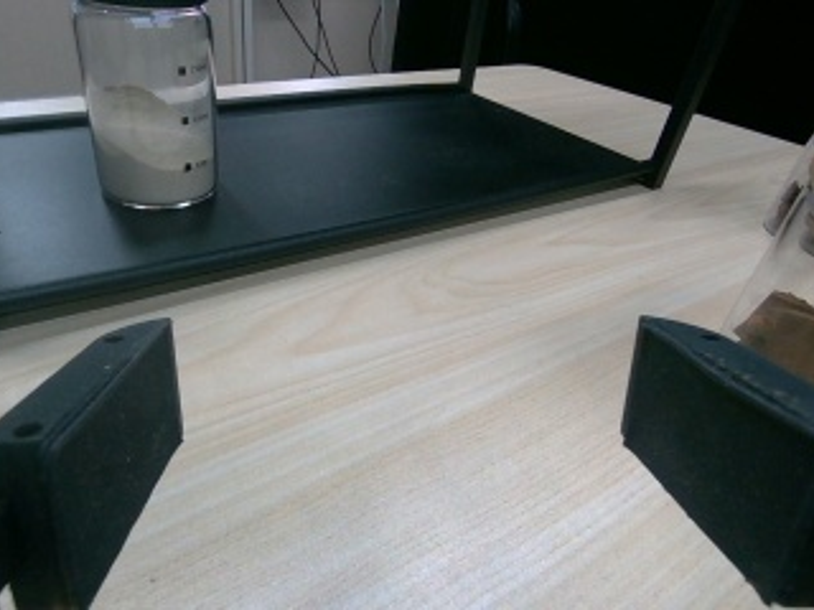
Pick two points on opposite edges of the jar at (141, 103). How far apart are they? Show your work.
Physical span ≈ 5.4 cm
Edge pixels: (87, 107), (214, 98)
Span in pixels = sqrt((214 - 87)^2 + (107 - 98)^2) = 127 px
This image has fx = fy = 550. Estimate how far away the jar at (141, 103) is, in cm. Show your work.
Distance = focal length * physical span / span in pixels = 550 * 5.4 / 127 = 23.4 cm
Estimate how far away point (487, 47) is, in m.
1.467
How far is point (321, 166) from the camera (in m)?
0.324
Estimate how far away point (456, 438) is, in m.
0.175
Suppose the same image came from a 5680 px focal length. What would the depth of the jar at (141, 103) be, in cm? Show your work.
Distance = focal length * physical span / span in pixels = 5680 * 5.4 / 127 = 241.5 cm
